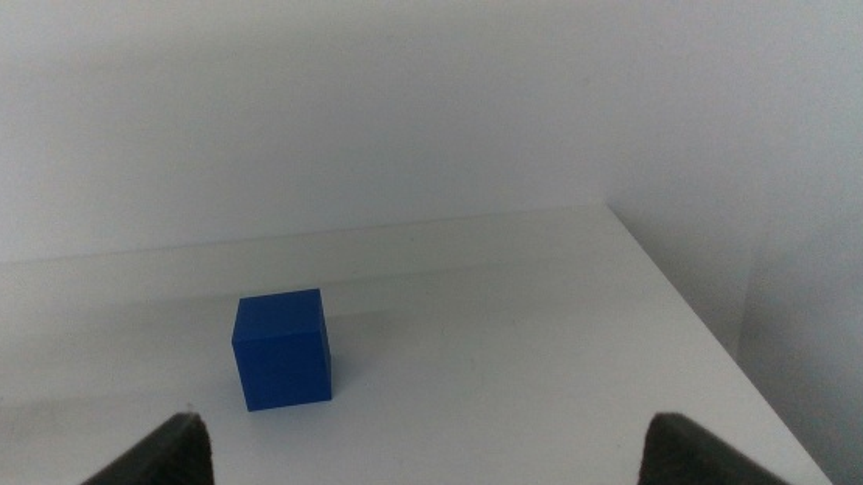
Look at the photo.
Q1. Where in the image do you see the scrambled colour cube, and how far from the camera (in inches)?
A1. Scrambled colour cube not visible.

Q2. How wide is the blue cube, so I know how far to open the claw? Give it in inches. Just the number.
A2. 2.1

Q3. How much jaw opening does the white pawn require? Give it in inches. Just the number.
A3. White pawn not found.

